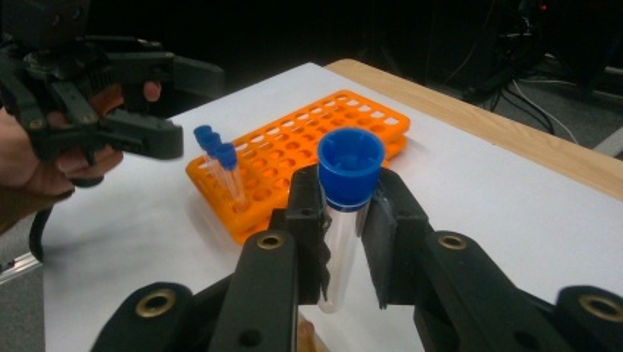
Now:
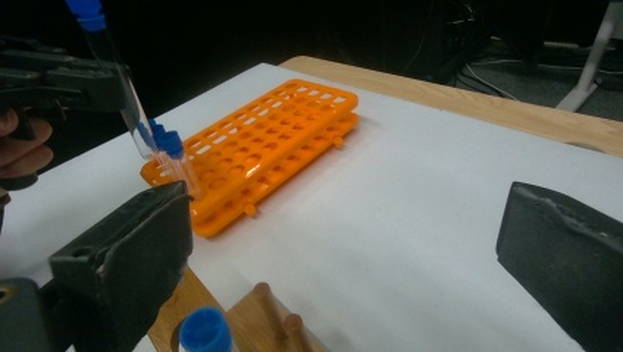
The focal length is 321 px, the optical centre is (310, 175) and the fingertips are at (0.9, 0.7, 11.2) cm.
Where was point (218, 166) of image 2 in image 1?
[263, 175]
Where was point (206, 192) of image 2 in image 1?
[250, 202]
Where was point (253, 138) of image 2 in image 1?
[300, 150]
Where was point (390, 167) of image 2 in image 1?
[435, 201]
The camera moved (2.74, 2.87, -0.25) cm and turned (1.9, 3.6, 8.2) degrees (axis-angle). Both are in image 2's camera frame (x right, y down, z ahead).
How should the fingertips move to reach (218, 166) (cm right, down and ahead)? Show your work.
Same point in image 1: (263, 175)
Lens distortion: small
Corrected for the turn = (263, 175) rotated by (-1.9, -3.6, -8.2) degrees = (243, 194)
Parallax in y = 194 − 166 = 28 px
Pixels from centre = 194 − 175 = 19 px
Depth = (focal length × move down − pixels from centre × move ahead) ÷ parallax = (321 × 2.87 − 19 × (-0.25)) ÷ 28 = (921.27 − (-4.75)) ÷ 28 = 926.02 ÷ 28 = 33.1 cm
Right of the camera = (x − centre x) × depth ÷ focal length = (218 − 310) × 33.1 ÷ 321 = -9.5 cm
Down from the camera = (y − centre y) × depth ÷ focal length = (166 − 175) × 33.1 ÷ 321 = -0.9 cm
From the fingertips = (right, down, depth) − fingertips = (-9.5, -0.9, 33.1) − (0.9, 0.7, 11.2) = (-10.4, -1.6, 21.9) cm
Would the fingertips close on that exact spot? no
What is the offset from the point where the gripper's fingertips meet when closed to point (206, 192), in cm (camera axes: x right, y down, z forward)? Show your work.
Same point in image 1: (250, 202)
Lens distortion: small
Corrected for the turn = (250, 202) rotated by (-1.9, -3.6, -8.2) degrees = (234, 223)
Parallax in y = 223 − 192 = 31 px
Pixels from centre = 223 − 175 = 48 px
Depth = (focal length × move down − pixels from centre × move ahead) ÷ parallax = (321 × 2.87 − 48 × (-0.25)) ÷ 31 = (921.27 − (-12)) ÷ 31 = 933.27 ÷ 31 = 30.1 cm
Right of the camera = (x − centre x) × depth ÷ focal length = (206 − 310) × 30.1 ÷ 321 = -9.8 cm
Down from the camera = (y − centre y) × depth ÷ focal length = (192 − 175) × 30.1 ÷ 321 = 1.6 cm
From the fingertips = (right, down, depth) − fingertips = (-9.8, 1.6, 30.1) − (0.9, 0.7, 11.2) = (-10.7, 0.9, 18.9) cm
Would the fingertips close on that exact spot? no
